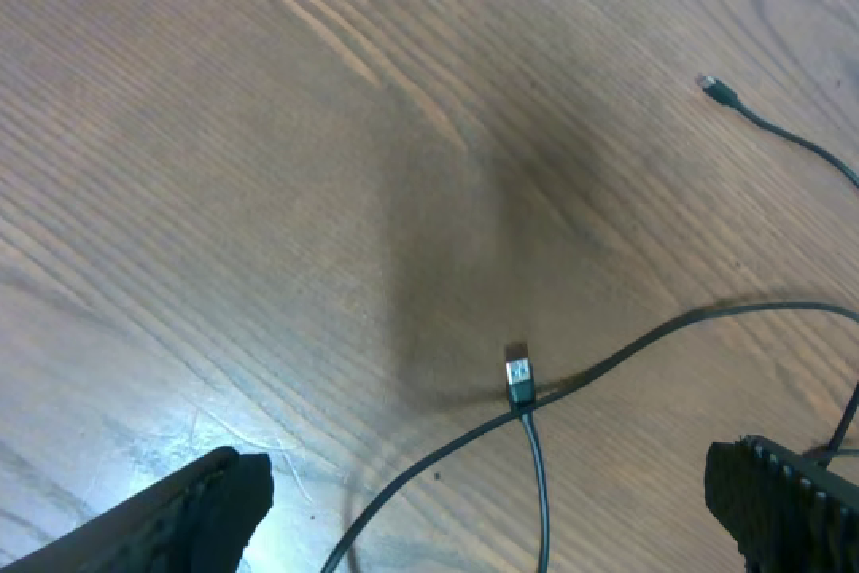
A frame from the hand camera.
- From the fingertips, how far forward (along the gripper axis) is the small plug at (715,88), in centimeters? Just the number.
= 30.5
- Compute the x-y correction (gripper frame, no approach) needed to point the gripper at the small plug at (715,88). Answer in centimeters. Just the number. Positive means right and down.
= [15.5, -4.0]
